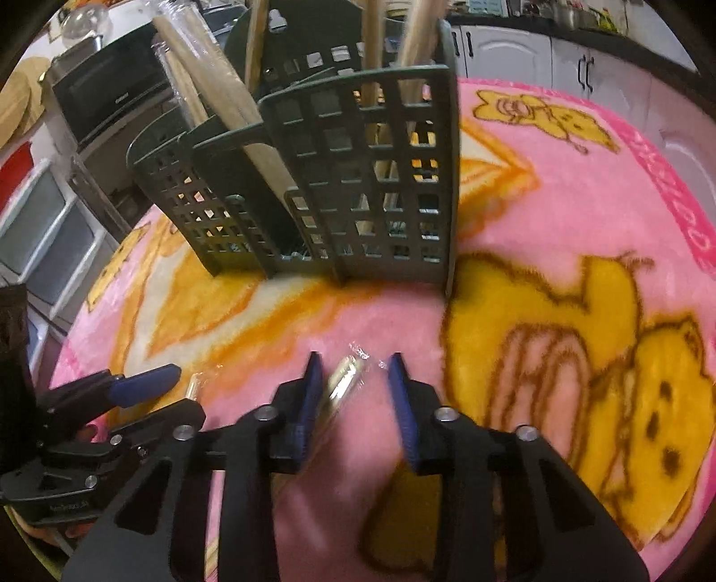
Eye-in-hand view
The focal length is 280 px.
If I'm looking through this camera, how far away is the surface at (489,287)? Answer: 12.9 centimeters
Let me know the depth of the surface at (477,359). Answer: 11.2 centimeters
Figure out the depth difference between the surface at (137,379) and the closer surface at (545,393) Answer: 3.0 centimeters
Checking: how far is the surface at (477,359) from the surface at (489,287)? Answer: 3.9 centimeters
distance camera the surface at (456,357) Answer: 11.5 centimeters
